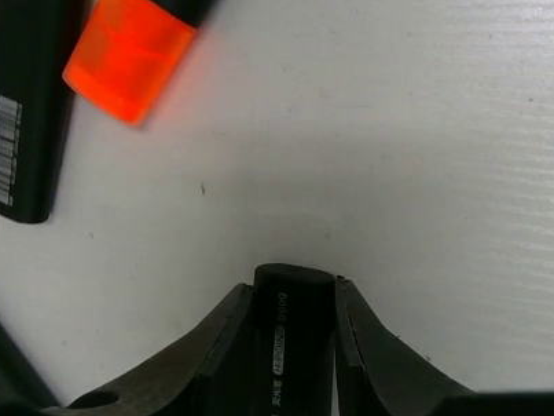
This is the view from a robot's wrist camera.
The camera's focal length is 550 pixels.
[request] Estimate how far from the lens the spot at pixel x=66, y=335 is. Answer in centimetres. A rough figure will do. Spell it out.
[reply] nineteen centimetres
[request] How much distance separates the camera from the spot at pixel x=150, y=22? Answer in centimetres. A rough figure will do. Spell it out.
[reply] fourteen centimetres
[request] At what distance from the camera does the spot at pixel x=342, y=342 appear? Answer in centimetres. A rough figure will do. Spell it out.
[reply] ten centimetres
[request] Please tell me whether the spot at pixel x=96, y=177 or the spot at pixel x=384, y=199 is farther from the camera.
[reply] the spot at pixel x=96, y=177
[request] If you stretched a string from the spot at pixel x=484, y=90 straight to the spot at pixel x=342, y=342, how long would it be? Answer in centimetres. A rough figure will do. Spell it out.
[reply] seven centimetres
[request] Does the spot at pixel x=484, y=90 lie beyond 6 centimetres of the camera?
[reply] yes
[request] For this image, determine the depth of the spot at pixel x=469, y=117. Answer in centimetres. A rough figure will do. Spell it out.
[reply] thirteen centimetres
